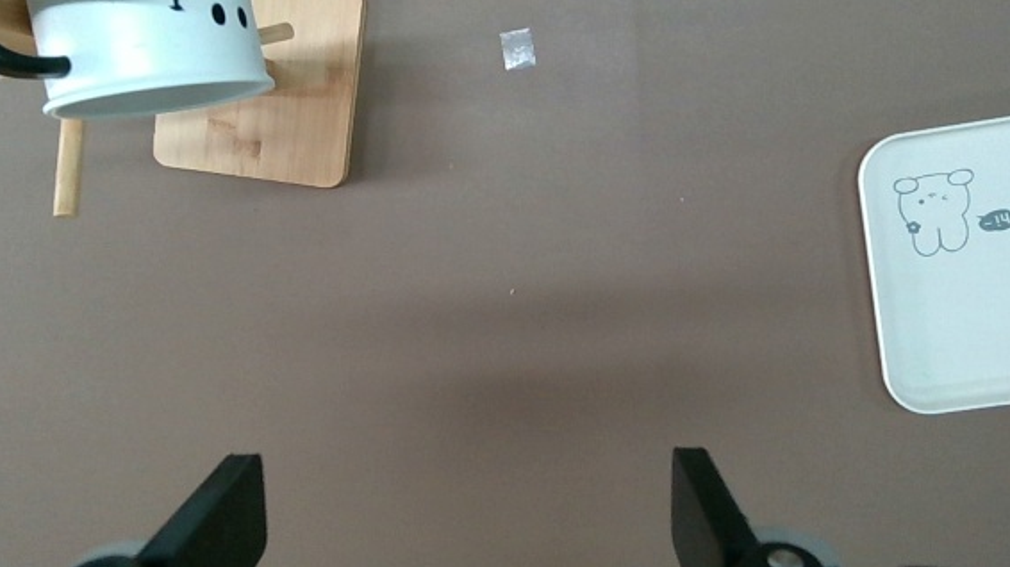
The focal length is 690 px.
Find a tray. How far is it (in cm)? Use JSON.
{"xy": [971, 205], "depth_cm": 52.5}
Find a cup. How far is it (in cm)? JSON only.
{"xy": [143, 24], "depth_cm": 27.4}
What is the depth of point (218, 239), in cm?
57.6
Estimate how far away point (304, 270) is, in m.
0.572
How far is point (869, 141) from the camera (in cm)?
53.0
